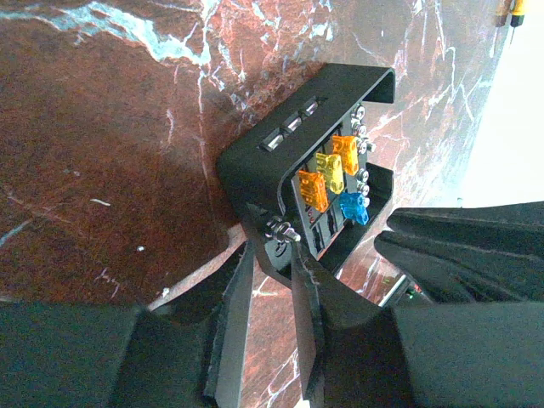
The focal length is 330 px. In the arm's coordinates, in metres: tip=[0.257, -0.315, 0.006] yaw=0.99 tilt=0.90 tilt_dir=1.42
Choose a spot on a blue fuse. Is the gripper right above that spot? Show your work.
Blue fuse: pixel (352, 201)
Spot straight below the gripper: (259, 245)
Offset right in the image ≈ 0.048 m
Offset up in the image ≈ 0.009 m
Image right, in the arm's axes = (cos(yaw), sin(yaw)) = (cos(0.99), sin(0.99)) = (0.549, 0.836)
Image up, in the arm's axes = (-sin(yaw), cos(yaw)) = (-0.836, 0.549)
Move = offset right × image right + offset up × image up = 0.048 × (0.549, 0.836) + 0.009 × (-0.836, 0.549) = (0.019, 0.045) m
Goal = tip + move = (0.257, -0.315) + (0.019, 0.045) = (0.276, -0.270) m
Length of the move = √(0.019² + 0.045²) = 0.049 m
Lined up (within 0.02 m)? 0.049 ≥ 0.02, so no
